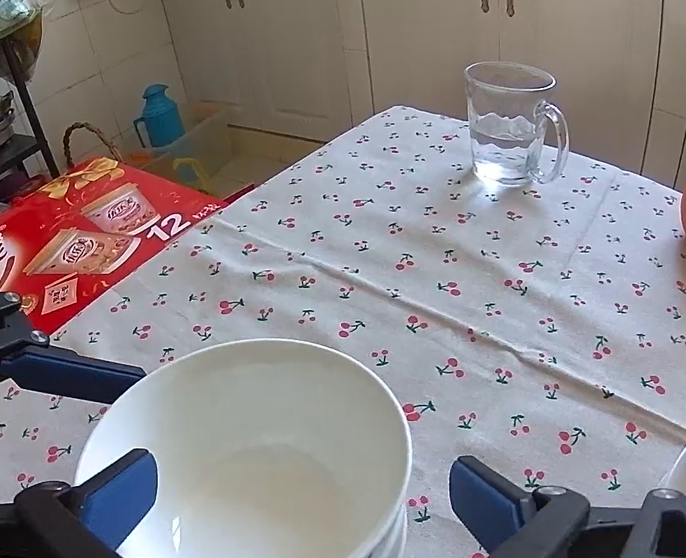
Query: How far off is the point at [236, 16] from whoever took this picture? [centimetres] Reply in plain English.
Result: In camera coordinates, the point at [236, 16] has a depth of 149.5 centimetres.
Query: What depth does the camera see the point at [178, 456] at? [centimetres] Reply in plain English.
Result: The camera is separated from the point at [178, 456] by 17.3 centimetres.
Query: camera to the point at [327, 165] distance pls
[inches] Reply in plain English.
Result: Seen from the camera, the point at [327, 165] lies at a depth of 19.6 inches.
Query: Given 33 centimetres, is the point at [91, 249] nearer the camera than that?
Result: No.
